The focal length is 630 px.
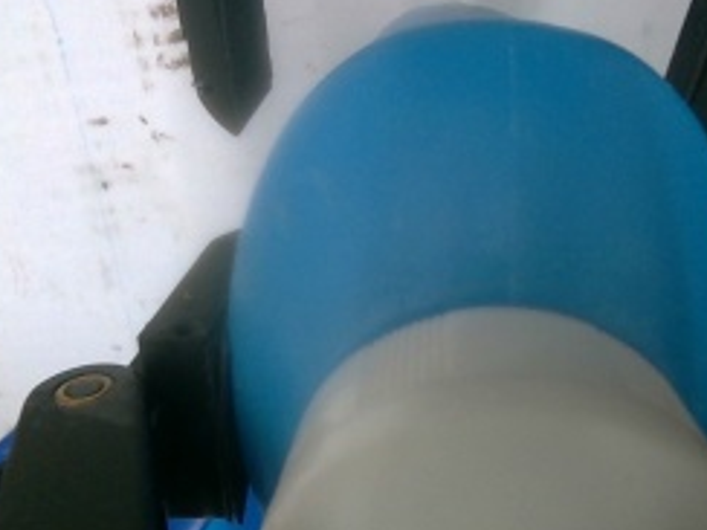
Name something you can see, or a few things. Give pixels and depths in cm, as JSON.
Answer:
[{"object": "blue shoulder", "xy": [479, 192], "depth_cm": 6.7}]

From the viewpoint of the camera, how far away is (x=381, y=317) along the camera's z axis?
68mm

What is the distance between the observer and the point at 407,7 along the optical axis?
10.29 inches

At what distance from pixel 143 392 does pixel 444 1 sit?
0.23 m

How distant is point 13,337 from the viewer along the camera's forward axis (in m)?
0.37

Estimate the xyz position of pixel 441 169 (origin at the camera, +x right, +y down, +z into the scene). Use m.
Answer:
(0.010, -0.011, 0.068)

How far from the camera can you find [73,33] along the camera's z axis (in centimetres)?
29.3

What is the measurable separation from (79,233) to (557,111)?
313 mm

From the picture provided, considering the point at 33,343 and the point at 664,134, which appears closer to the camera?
the point at 664,134

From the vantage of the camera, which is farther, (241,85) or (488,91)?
(241,85)

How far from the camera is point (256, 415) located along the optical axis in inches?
3.04

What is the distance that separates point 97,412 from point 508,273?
47 millimetres

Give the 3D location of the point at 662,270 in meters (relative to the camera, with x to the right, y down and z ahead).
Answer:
(0.034, 0.001, 0.068)

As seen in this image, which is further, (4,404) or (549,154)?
(4,404)

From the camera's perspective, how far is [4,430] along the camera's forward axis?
1.322 ft

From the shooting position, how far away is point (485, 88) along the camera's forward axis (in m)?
0.07

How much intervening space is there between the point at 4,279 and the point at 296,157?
13.26 inches

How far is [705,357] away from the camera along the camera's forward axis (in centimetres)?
6.9
